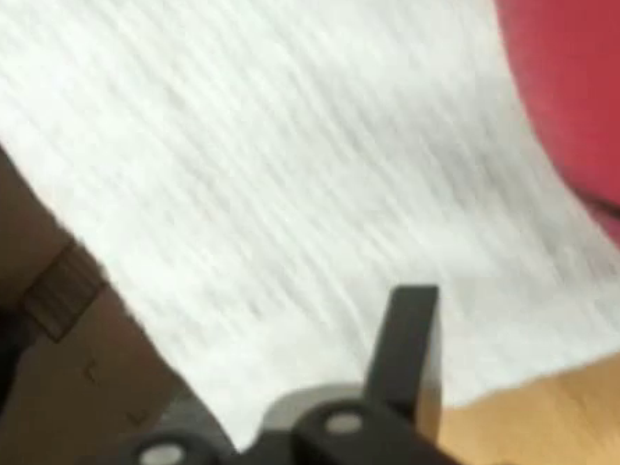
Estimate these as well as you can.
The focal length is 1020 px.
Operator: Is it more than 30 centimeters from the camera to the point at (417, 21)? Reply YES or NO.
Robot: NO
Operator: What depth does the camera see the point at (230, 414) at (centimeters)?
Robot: 29.5 centimeters
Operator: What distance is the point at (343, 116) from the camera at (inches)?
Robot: 9.0 inches
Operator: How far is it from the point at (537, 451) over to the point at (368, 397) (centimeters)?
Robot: 17.3 centimeters
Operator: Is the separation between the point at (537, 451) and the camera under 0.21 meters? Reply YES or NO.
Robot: NO
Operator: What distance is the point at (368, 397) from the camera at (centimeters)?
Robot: 12.3 centimeters
